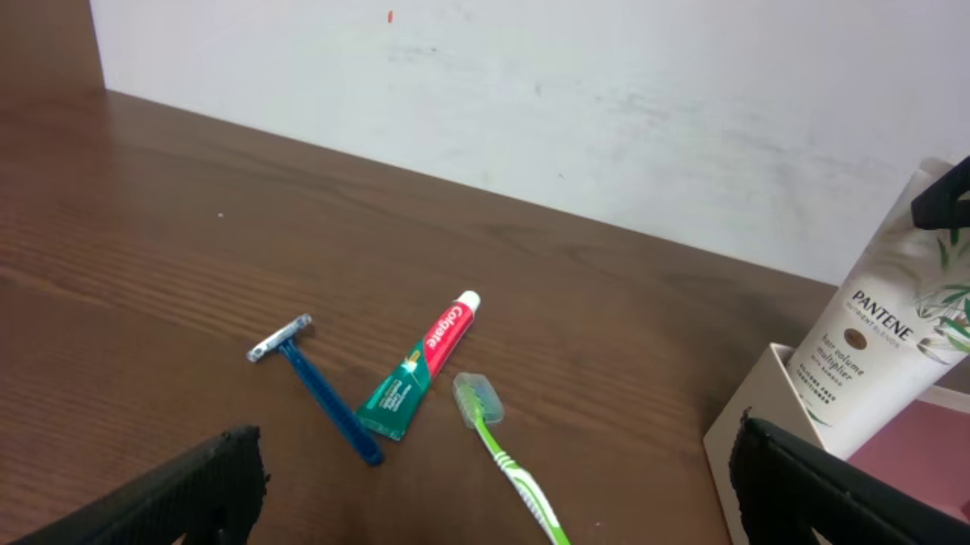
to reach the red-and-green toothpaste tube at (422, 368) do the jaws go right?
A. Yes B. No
B. No
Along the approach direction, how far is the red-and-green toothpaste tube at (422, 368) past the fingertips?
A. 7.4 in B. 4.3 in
A. 7.4 in
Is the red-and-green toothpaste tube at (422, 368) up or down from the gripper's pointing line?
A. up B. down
B. down
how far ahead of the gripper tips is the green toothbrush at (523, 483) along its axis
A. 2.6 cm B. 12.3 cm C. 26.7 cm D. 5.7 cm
B. 12.3 cm
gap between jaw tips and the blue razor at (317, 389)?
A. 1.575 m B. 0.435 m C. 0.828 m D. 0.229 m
D. 0.229 m
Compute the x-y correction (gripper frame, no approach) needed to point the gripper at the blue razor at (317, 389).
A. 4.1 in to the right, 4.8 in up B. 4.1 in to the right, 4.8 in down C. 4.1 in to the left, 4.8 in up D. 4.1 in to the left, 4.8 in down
D. 4.1 in to the left, 4.8 in down
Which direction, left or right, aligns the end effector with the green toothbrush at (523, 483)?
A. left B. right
B. right
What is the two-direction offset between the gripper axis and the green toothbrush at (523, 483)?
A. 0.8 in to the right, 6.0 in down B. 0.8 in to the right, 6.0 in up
A. 0.8 in to the right, 6.0 in down
